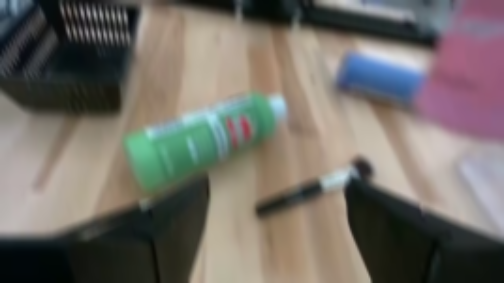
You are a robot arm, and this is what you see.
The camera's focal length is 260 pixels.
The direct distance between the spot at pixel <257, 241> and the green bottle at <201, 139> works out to 3.8 inches.
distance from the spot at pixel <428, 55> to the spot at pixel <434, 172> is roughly 13.1 inches
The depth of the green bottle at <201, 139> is 8.4 inches.
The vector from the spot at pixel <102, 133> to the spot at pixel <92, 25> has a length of 6.5 inches.
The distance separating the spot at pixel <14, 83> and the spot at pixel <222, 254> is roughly 8.8 inches.
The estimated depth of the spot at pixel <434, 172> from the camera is 11.8 inches.
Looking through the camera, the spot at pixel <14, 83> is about 8.4 inches away.
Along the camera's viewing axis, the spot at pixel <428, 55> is 20.3 inches out.
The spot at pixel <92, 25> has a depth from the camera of 12.6 inches.
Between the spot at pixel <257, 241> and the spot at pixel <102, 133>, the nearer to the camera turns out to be the spot at pixel <257, 241>.
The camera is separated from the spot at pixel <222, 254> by 7.8 inches.
